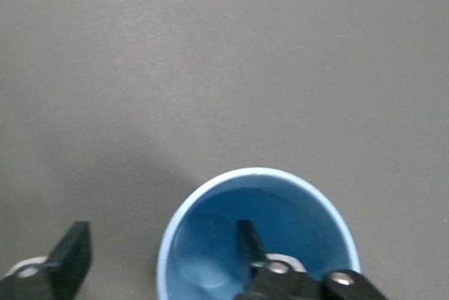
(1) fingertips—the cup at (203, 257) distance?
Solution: 0.066 m
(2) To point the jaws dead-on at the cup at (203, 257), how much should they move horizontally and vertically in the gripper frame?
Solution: 0.023 m right, 0.032 m down
